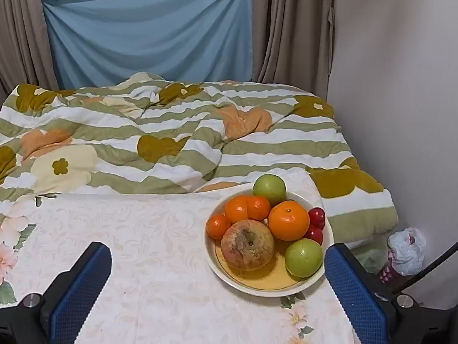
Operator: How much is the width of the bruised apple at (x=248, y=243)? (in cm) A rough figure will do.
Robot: 7 centimetres
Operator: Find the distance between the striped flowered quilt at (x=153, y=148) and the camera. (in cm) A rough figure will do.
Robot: 84 centimetres
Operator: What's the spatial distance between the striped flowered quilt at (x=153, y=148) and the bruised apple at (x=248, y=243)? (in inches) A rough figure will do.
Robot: 24 inches
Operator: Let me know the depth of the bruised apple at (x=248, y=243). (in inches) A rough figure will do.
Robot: 13 inches
